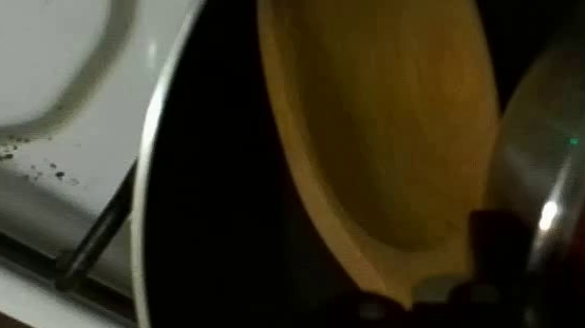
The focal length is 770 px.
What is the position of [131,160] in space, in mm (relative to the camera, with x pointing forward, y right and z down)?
(274, -55, -1)

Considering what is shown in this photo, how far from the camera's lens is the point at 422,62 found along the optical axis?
0.691ft

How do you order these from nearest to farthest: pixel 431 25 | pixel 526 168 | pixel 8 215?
pixel 526 168
pixel 431 25
pixel 8 215

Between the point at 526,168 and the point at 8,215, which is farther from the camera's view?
the point at 8,215

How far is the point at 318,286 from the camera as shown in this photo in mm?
254

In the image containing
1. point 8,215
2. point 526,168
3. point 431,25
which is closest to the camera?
point 526,168

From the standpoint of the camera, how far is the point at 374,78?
206 mm

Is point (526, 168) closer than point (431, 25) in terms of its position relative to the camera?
Yes

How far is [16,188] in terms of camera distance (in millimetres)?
270

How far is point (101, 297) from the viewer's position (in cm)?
26.5

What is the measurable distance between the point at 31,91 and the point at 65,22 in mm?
26

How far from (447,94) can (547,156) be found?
72 millimetres

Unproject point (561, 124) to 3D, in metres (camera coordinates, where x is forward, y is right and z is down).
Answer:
(0.140, 0.050, -0.007)

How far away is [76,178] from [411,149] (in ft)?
0.41

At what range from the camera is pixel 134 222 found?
7.20 inches

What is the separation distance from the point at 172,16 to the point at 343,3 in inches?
3.23

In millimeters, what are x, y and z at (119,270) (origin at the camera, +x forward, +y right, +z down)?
(272, -59, 37)

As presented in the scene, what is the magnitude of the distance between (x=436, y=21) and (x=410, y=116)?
1.09 inches

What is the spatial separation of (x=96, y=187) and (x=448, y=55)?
133 mm

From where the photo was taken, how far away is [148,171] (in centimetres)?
17.9

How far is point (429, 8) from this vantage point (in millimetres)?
211

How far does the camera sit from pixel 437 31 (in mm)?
212
